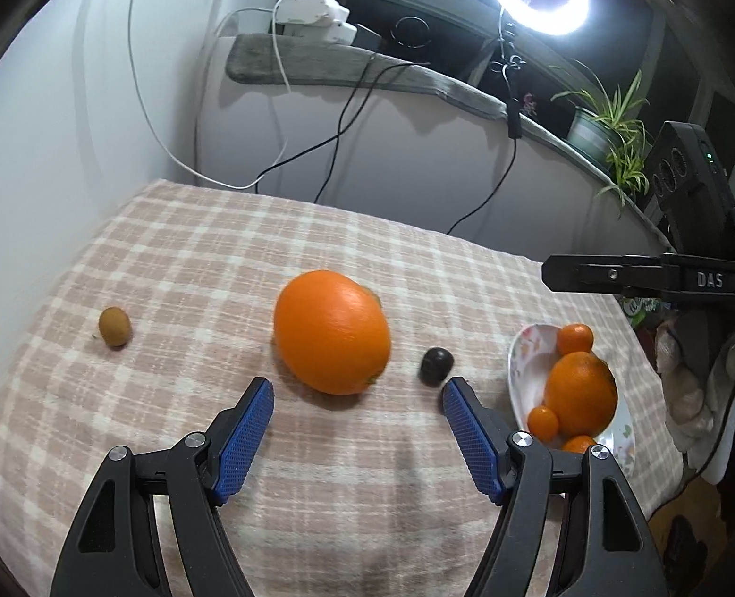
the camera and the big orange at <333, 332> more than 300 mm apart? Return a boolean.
false
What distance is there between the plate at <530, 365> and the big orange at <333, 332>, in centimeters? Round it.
18 cm
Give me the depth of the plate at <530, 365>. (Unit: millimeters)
216 mm
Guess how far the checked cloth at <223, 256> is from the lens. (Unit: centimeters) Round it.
22 cm
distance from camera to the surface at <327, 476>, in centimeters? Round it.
13 cm
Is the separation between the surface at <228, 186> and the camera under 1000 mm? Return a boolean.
true
